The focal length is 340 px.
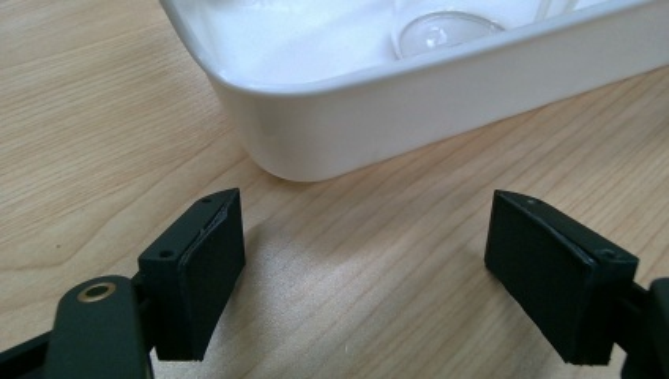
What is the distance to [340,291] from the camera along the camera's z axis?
100 millimetres

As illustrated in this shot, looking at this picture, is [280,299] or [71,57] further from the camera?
[71,57]

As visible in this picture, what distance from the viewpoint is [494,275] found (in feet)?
0.33

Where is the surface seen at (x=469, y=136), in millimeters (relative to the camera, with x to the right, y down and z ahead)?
(50, -20, 127)

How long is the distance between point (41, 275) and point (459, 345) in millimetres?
123

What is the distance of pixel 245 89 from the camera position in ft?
0.24

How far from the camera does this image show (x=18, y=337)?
94 millimetres

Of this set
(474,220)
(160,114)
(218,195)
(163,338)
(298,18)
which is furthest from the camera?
(298,18)

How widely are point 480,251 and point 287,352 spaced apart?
6.4 centimetres

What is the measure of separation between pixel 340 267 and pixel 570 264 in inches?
2.32

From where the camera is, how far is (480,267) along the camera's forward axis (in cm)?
10.3

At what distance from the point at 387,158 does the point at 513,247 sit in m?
0.05

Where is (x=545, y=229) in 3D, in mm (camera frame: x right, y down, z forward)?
(43, 8, 70)

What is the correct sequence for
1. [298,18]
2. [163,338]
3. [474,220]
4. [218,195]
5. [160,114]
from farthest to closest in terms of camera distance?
[298,18]
[160,114]
[474,220]
[218,195]
[163,338]

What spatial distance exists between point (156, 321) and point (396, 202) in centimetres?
7.6

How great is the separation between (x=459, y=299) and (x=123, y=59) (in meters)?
0.16

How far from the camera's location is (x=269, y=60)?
0.14 metres

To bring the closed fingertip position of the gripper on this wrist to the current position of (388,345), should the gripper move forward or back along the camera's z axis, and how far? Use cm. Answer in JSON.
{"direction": "back", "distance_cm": 2.1}

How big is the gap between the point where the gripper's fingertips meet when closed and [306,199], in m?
0.02

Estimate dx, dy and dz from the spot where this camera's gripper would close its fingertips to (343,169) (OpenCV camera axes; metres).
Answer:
(-0.007, -0.014, 0.000)

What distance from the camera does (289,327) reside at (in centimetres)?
9.5

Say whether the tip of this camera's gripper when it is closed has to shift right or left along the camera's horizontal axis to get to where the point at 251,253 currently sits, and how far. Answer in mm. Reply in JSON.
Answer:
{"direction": "left", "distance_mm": 35}

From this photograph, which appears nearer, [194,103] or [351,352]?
[351,352]

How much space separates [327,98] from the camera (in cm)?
8.0

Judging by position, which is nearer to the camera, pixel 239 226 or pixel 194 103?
pixel 239 226

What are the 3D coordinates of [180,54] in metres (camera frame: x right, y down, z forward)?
(-0.067, -0.059, 0.149)

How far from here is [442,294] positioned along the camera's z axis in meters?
0.10
